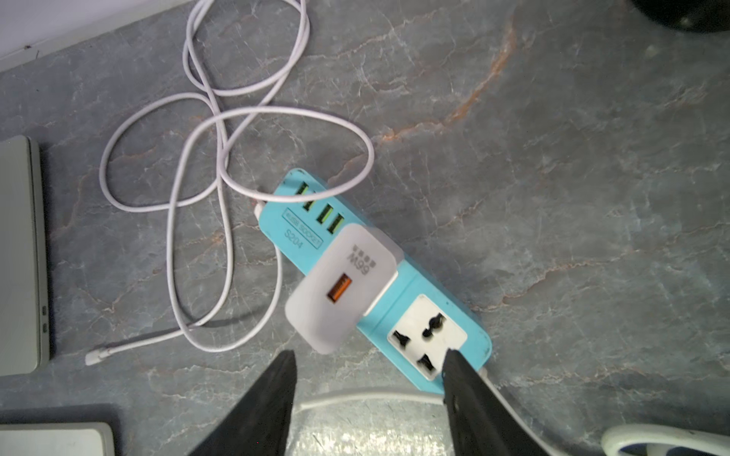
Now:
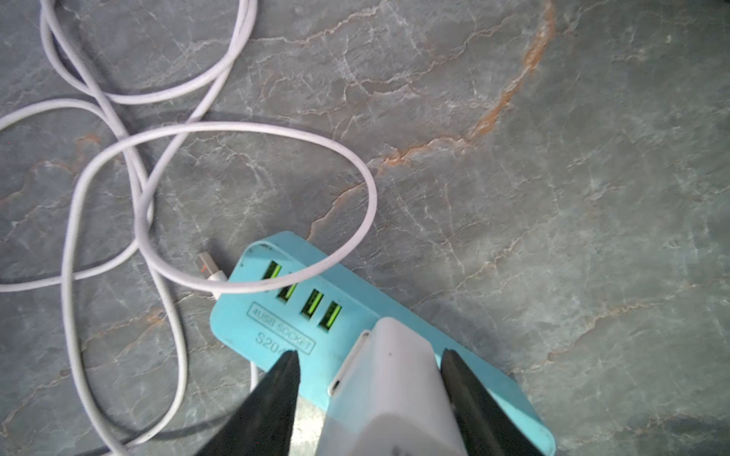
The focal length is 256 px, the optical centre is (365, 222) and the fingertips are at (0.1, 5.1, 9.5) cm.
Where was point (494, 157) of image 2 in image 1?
[464, 137]
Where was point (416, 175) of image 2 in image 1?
[405, 148]
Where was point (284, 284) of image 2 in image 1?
[309, 199]
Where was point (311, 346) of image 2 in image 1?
[320, 243]
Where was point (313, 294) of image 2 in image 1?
[327, 208]
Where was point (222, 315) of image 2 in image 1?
[266, 216]
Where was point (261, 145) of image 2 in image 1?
[300, 124]
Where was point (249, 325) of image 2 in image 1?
[282, 223]
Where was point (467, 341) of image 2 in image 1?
[436, 278]
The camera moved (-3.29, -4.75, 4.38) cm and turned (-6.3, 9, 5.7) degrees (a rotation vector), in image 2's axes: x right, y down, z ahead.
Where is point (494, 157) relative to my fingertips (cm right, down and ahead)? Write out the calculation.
In image 1: (464, 137)
Lens distortion: small
With the camera's turn undone = (464, 137) rotated by (6.3, -9, -5.7) degrees = (413, 101)
Parallax in x = 413 - 494 = -81 px
Pixels from centre = 413 - 365 = 48 px
Depth = (focal length · move right - pixels from centre · move ahead) / parallax = (256 · (-3.29) - 48 · 4.38) / (-81) = (-842.24 - 210.24) / (-81) = -1052.48 / (-81) = 13.0 cm
Right of the camera ≈ 6.5 cm
Down from the camera ≈ -3.0 cm
Offset = (right, down, depth) - fingertips = (6.5, -3.0, 13.0) - (0.1, 5.1, 9.5) = (6.4, -8.1, 3.5) cm
Between the fingers? no
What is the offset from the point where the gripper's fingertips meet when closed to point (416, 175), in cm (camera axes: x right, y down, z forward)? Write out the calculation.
In image 1: (405, 148)
Lens distortion: small
With the camera's turn undone = (405, 148) rotated by (6.3, -9, -5.7) degrees = (356, 116)
Parallax in x = 356 - 416 = -60 px
Pixels from centre = 356 - 365 = -9 px
Depth = (focal length · move right - pixels from centre · move ahead) / parallax = (256 · (-3.29) - (-9) · 4.38) / (-60) = (-842.24 - (-39.42)) / (-60) = -802.82 / (-60) = 13.4 cm
Right of the camera ≈ 2.7 cm
Down from the camera ≈ -2.3 cm
Offset = (right, down, depth) - fingertips = (2.7, -2.3, 13.4) - (0.1, 5.1, 9.5) = (2.6, -7.4, 3.9) cm
Between the fingers? no
